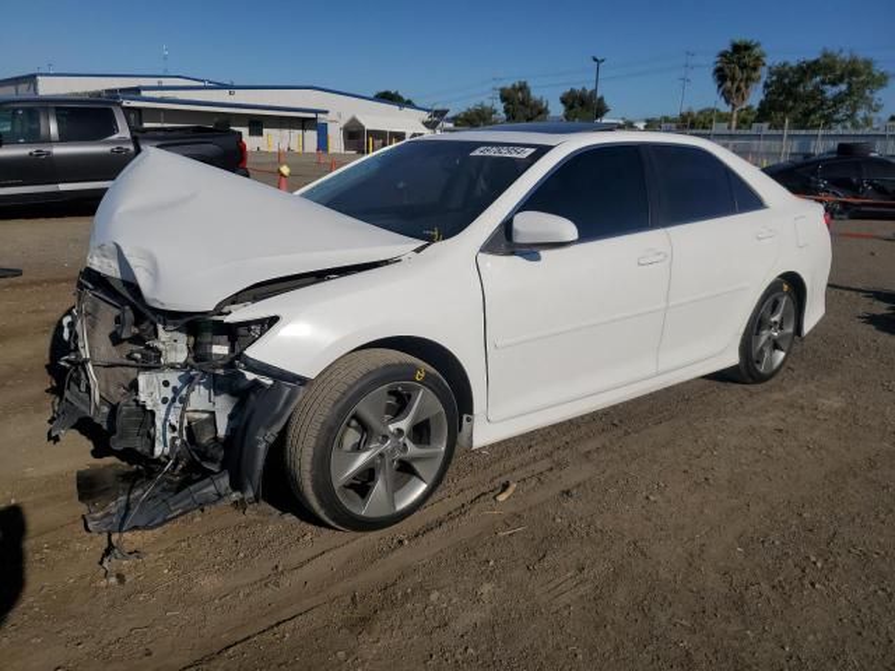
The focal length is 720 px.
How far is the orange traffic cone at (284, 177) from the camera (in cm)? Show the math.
Edges: (284, 163), (284, 190)
Real size: about 25.3 cm
Size in the image = 190 - 163 = 27 px
Distance from the camera = focal length * real size / size in the image = 720 * 25.3 / 27 = 674.7 cm
